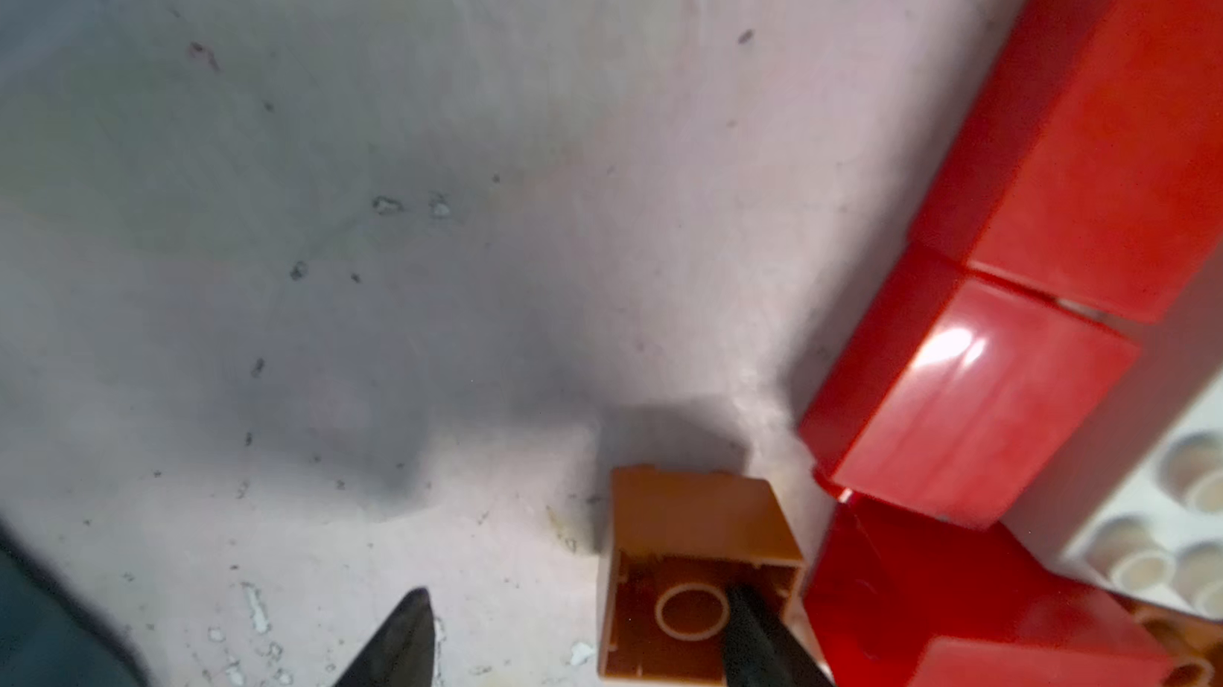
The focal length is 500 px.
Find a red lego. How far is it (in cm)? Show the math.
Location: (970, 376)
Edge pixels: (899, 505), (1026, 292)
Apparent span = √((1026 - 899)² + (505 - 292)²) = 248 px
Real span ≈ 3.8 cm
Depth = focal length · real span / apparent span = 500 · 3.8 / 248 = 7.7 cm
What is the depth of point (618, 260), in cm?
8.6
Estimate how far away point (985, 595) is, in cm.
8.5
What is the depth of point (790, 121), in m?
0.08
